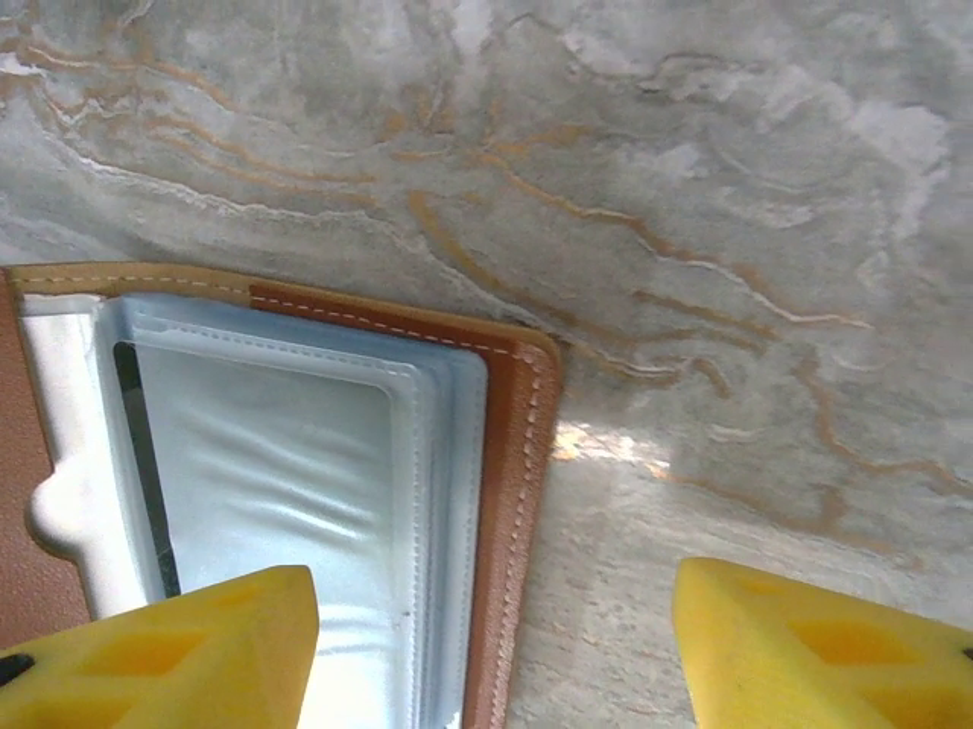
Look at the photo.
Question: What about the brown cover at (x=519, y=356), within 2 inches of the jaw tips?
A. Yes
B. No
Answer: A

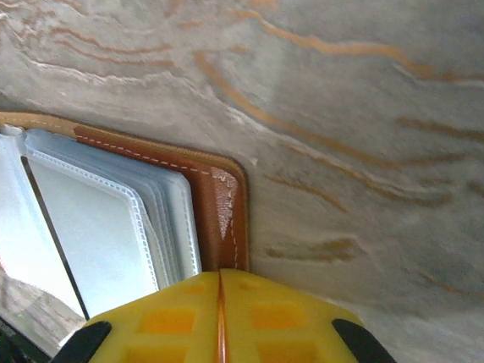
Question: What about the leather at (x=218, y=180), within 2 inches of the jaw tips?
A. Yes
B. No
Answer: A

